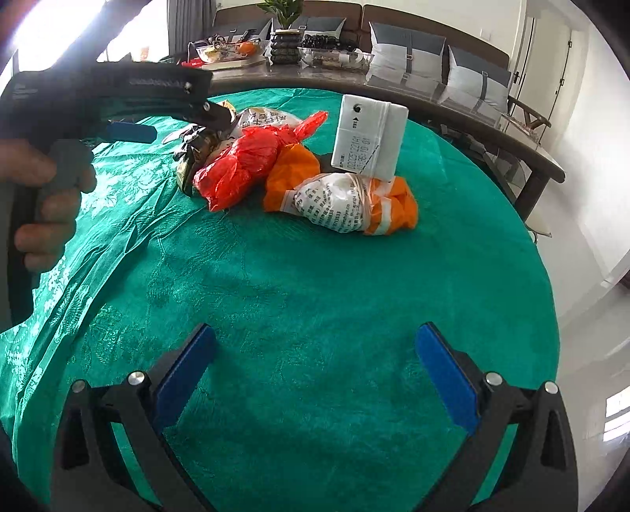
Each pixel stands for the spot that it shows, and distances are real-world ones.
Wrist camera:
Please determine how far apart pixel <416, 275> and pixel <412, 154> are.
Close to 183mm.
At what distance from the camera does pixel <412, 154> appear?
I'd say 253mm.
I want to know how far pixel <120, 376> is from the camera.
Roughly 86mm.
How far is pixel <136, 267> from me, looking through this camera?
It's about 129mm away.
